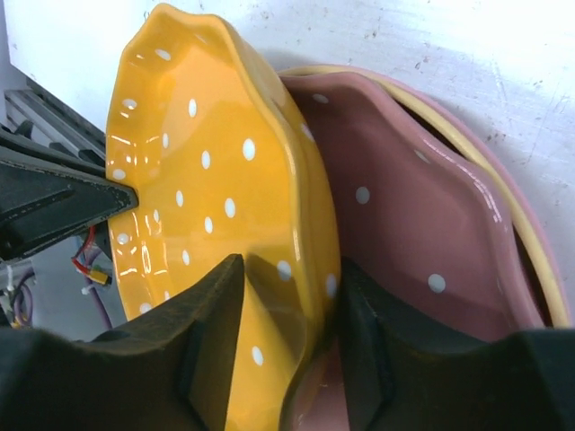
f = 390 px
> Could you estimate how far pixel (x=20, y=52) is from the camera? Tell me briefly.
Depth: 50 centimetres.
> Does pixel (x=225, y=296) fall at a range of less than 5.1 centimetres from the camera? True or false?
false
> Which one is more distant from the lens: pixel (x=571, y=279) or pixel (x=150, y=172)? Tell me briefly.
Looks like pixel (x=150, y=172).
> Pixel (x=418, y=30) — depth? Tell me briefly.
Roughly 15 centimetres from the viewpoint.
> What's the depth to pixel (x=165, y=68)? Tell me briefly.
I'd say 19 centimetres.
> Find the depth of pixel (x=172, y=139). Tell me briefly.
It's 20 centimetres away.
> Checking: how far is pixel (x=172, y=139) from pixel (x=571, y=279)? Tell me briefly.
The distance is about 18 centimetres.
